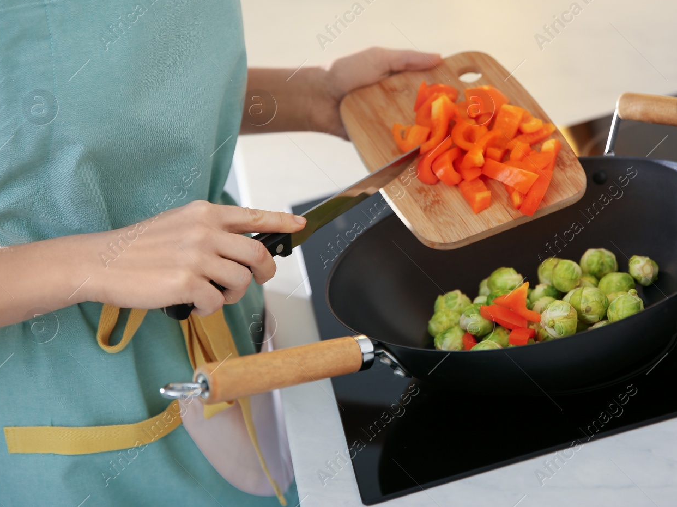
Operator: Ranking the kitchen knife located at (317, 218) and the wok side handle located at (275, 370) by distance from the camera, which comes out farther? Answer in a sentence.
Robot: Of the kitchen knife located at (317, 218) and the wok side handle located at (275, 370), the more distant from the viewpoint is the kitchen knife.
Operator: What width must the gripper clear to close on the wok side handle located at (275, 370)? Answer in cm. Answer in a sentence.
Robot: From the image, the width of the wok side handle located at (275, 370) is estimated at 2.5 cm.
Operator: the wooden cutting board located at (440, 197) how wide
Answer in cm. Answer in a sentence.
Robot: For the wooden cutting board located at (440, 197), the width is 16.0 cm.
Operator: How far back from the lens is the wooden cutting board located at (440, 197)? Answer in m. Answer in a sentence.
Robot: From the viewpoint of this photo, the wooden cutting board located at (440, 197) is 0.895 m away.
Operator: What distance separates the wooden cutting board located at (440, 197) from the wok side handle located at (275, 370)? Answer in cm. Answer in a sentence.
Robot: The segment joining the wooden cutting board located at (440, 197) and the wok side handle located at (275, 370) has a length of 26.7 cm.
